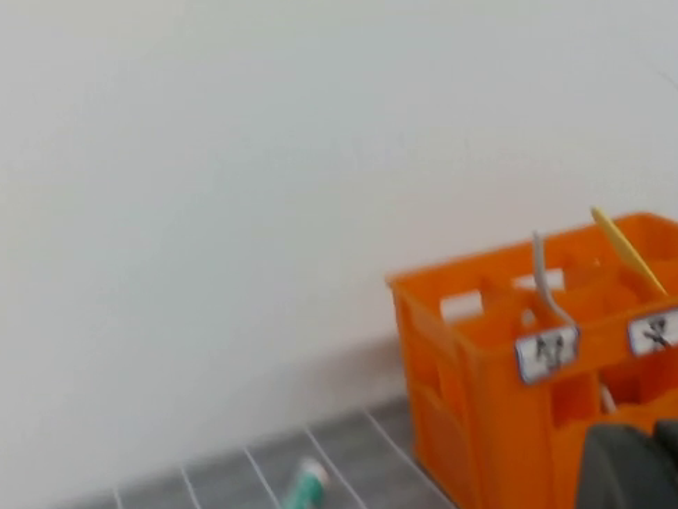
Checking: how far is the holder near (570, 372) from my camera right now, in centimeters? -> 45.5cm.
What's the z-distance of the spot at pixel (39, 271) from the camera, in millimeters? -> 576mm.
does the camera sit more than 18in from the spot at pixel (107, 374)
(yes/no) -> Yes.
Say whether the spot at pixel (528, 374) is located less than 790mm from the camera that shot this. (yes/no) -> Yes.
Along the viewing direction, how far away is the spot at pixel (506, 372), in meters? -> 0.445m.
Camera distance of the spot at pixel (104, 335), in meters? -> 0.603m.
